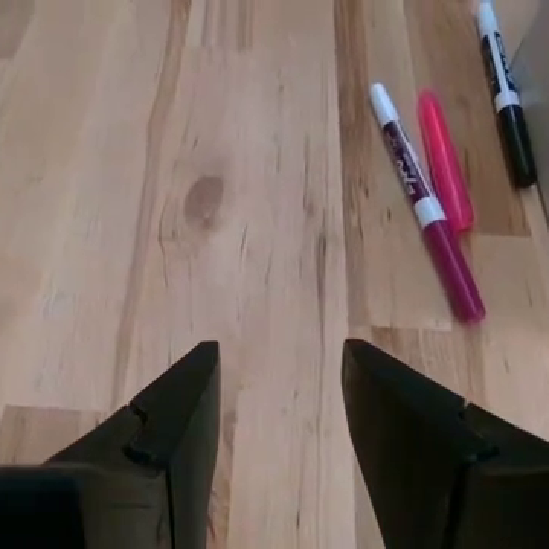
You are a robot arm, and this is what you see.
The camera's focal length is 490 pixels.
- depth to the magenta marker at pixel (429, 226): 0.219 metres
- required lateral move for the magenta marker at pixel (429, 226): right
